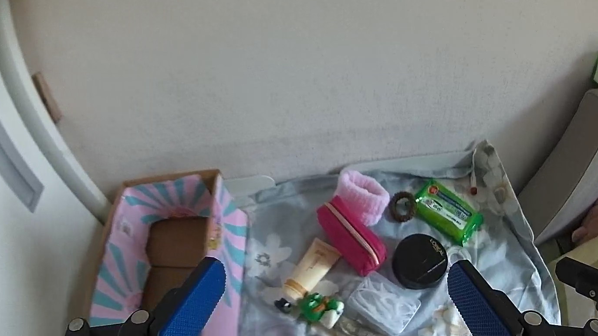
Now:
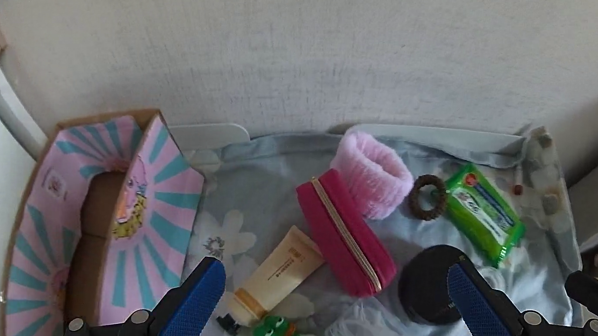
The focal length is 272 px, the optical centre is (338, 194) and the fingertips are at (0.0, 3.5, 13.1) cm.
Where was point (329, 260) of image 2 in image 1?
[344, 254]
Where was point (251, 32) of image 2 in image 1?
[275, 115]
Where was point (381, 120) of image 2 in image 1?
[363, 160]
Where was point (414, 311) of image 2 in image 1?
[405, 279]
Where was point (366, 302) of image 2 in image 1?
[371, 278]
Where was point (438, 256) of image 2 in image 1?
[415, 241]
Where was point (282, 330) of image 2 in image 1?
[320, 299]
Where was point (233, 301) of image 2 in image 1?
[285, 288]
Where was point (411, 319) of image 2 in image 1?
[404, 286]
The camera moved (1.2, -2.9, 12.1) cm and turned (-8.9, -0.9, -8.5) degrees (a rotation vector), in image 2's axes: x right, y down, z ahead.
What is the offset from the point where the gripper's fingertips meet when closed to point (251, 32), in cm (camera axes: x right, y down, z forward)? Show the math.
In image 1: (275, 115)
Lens distortion: too large to triangulate
Depth ≈ 16.5 cm
Right of the camera ≈ -6.3 cm
Down from the camera ≈ -11.8 cm
Offset = (right, down, depth) - fingertips = (-6.3, -11.8, 16.5) - (0.0, 3.5, 13.1) = (-6.3, -15.3, 3.4) cm
Between the fingers? no
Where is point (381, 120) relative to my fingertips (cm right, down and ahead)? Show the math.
In image 1: (363, 160)
Lens distortion: small
Without the rotation = (363, 160) rotated by (8.9, 0.9, 8.5) degrees = (376, 121)
Parallax in x = 376 - 381 = -5 px, too small to triangulate
Depth ≈ 27.1 cm
Right of the camera ≈ 4.5 cm
Down from the camera ≈ -7.6 cm
Offset = (right, down, depth) - fingertips = (4.5, -7.6, 27.1) - (0.0, 3.5, 13.1) = (4.5, -11.1, 14.0) cm
Between the fingers? no
